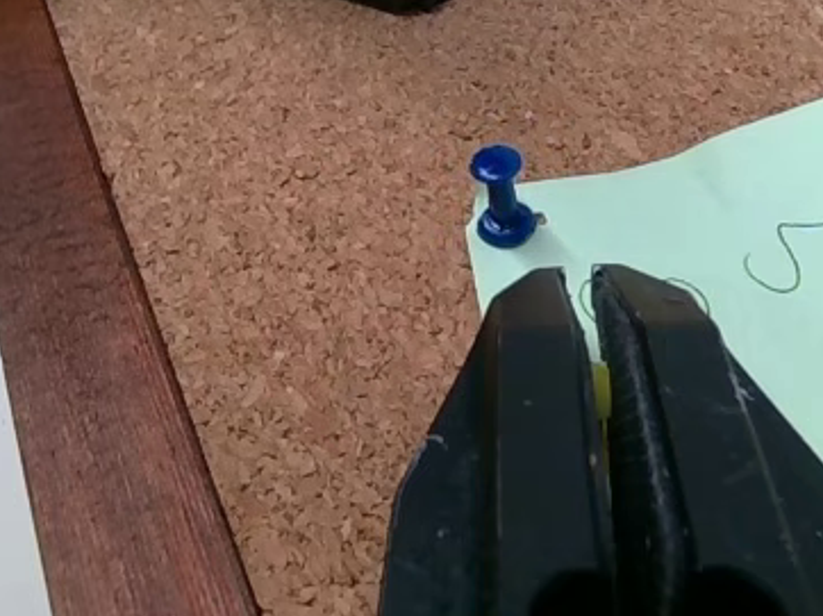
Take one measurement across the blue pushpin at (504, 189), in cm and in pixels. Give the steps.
Real size ≈ 1.4 cm
Opposite edges: (498, 144), (512, 247)
Apparent size = √((512 − 498)² + (247 − 144)²) = 104 px
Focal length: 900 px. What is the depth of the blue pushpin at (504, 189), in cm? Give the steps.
Distance from the camera = focal length × real size / apparent size = 900 × 1.4 / 104 = 12.1 cm
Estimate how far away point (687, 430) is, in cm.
6.9
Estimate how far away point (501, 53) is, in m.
0.150
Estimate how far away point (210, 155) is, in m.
0.134
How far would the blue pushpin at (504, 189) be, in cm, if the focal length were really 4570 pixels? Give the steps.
Distance from the camera = focal length × real size / apparent size = 4570 × 1.4 / 104 = 61.5 cm
